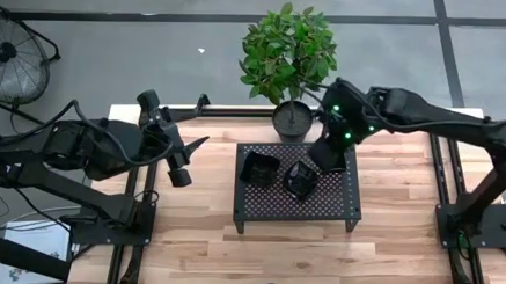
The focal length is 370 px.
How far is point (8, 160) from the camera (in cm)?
65.2
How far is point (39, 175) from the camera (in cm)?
76.6
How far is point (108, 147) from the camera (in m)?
0.527
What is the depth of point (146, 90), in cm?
63.4
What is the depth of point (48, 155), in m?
0.567
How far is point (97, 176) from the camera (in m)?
0.615
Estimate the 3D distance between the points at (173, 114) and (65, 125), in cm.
16.9
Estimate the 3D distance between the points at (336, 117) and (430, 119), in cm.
19.5
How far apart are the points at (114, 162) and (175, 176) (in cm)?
12.5
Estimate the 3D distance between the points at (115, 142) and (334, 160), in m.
0.424
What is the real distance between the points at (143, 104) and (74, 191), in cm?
32.6
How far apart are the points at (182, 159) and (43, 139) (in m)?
0.217
